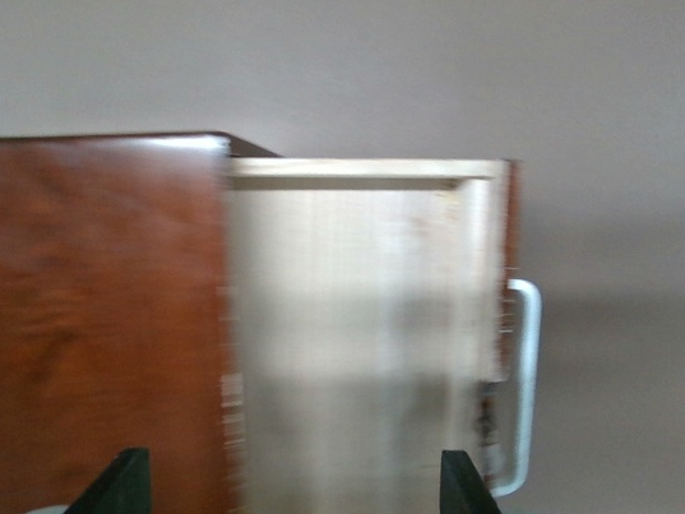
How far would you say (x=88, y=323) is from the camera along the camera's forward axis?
289 millimetres

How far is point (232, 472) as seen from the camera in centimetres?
29.9

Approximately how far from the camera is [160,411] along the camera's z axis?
0.969 feet

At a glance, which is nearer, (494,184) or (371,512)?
(494,184)

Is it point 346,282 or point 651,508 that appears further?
point 651,508

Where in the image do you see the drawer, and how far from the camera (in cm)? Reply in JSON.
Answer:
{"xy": [350, 333], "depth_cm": 38.0}

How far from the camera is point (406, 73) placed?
0.465 m

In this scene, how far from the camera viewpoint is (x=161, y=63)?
471 mm

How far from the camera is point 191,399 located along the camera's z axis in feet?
0.963

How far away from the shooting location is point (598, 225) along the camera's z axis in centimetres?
47.8

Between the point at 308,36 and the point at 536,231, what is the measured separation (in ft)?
0.931

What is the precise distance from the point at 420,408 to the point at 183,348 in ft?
0.641

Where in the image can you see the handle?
(527, 384)

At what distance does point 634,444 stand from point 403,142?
1.271 feet

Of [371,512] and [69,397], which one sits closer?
[69,397]

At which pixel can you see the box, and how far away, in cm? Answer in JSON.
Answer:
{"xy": [69, 346], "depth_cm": 29.1}

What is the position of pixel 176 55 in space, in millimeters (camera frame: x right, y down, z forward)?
(-158, -191, 469)

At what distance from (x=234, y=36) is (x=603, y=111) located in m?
0.350

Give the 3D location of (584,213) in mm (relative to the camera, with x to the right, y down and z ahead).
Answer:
(231, -41, 477)

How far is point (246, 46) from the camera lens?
46.6 centimetres
